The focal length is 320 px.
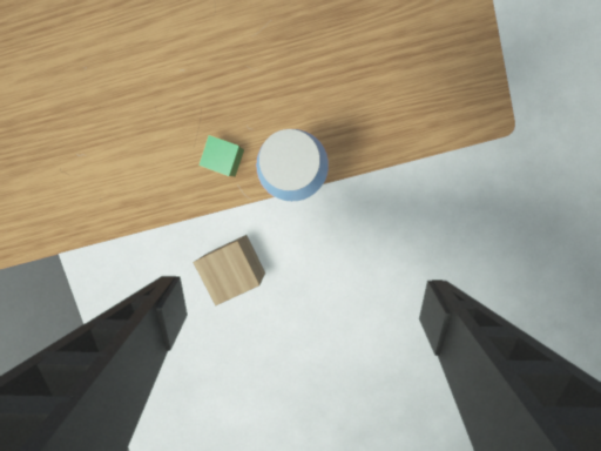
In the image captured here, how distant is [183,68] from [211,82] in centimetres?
2.7

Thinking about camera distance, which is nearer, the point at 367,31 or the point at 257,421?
the point at 367,31

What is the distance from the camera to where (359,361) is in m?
0.306

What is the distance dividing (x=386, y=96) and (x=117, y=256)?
28.0cm

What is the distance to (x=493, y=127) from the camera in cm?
27.8

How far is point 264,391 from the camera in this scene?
12.23 inches

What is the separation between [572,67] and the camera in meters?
0.273

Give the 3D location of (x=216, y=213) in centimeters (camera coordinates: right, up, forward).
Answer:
(-7.6, 1.1, 29.2)

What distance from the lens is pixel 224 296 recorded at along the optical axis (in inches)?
10.19

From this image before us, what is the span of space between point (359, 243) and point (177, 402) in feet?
0.765

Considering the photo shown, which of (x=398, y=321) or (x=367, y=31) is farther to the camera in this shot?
(x=398, y=321)

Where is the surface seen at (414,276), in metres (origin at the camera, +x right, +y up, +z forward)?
(0.105, -0.047, 0.296)

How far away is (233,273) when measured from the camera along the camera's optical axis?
25.7 centimetres

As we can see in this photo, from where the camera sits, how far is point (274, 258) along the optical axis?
0.971ft

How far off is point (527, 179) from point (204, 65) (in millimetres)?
298

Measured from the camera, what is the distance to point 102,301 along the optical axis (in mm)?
303
